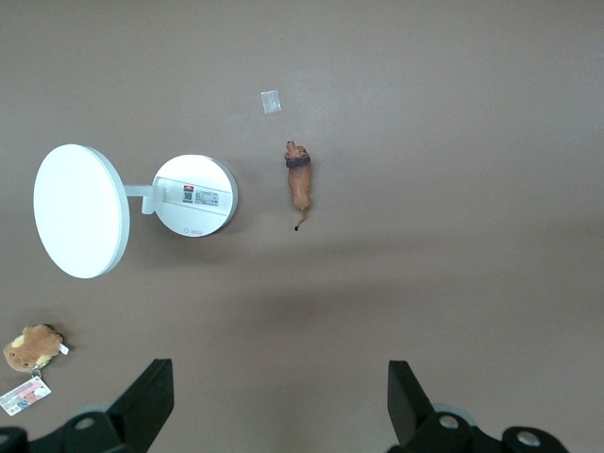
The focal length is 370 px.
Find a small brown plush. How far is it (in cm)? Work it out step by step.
Pixel: (32, 349)
Endpoints: (21, 336), (46, 362)
Size in pixels = sqrt((46 - 21)^2 + (362 - 336)^2) = 36 px
Real size ≈ 5.6 cm
Distance = focal length * real size / size in pixels = 370 * 5.6 / 36 = 57.6 cm
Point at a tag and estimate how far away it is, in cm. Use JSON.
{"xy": [30, 392], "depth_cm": 60.7}
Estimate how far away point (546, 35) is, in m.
0.503
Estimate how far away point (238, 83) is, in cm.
52.3
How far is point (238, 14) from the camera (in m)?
0.506
